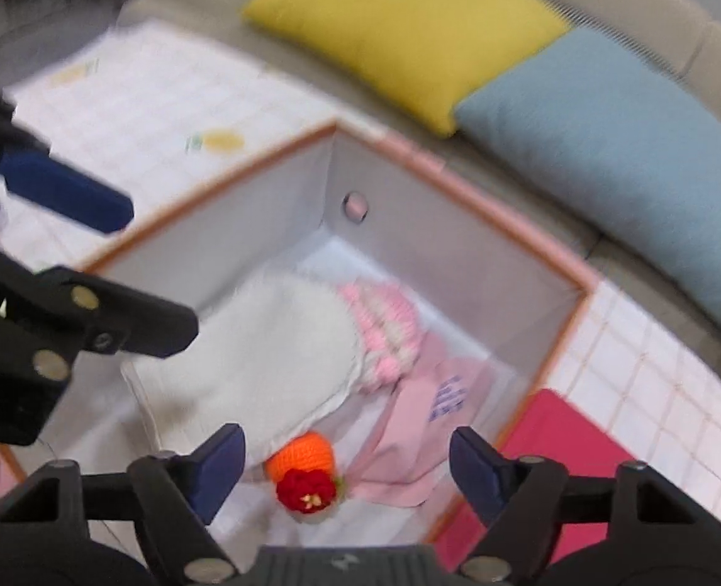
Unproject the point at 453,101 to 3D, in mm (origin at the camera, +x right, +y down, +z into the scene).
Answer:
(109, -226, 515)

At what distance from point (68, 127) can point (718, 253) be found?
2.505ft

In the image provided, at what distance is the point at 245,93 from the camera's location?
1.785 feet

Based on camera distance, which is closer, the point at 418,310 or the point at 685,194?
the point at 418,310

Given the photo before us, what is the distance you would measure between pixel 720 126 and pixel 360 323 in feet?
2.130

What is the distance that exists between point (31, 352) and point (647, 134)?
0.604 meters

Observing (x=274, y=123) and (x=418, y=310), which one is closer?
(x=418, y=310)

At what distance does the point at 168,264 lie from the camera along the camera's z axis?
27.4 centimetres

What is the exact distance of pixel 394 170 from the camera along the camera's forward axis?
327 mm

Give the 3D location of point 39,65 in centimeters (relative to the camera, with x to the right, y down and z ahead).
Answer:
(-126.7, -93.7, 140.1)

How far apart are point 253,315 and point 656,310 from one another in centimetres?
44.0

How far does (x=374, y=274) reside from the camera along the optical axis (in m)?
0.393

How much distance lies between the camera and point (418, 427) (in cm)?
30.0

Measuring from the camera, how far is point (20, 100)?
49.9cm

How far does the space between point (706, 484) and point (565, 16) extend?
1.029 metres

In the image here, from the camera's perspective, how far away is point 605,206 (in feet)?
1.505

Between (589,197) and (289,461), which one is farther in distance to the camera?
(589,197)

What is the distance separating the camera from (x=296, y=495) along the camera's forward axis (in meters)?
0.245

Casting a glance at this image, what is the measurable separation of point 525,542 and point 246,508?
0.242 metres

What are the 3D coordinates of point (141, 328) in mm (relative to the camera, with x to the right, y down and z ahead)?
(-56, 9, 111)

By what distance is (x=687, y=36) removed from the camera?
76.2 cm

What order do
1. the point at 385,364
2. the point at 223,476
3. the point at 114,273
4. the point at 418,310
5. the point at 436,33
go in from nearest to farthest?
the point at 223,476 → the point at 114,273 → the point at 385,364 → the point at 418,310 → the point at 436,33

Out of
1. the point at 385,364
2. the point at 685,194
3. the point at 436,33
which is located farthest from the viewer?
the point at 436,33
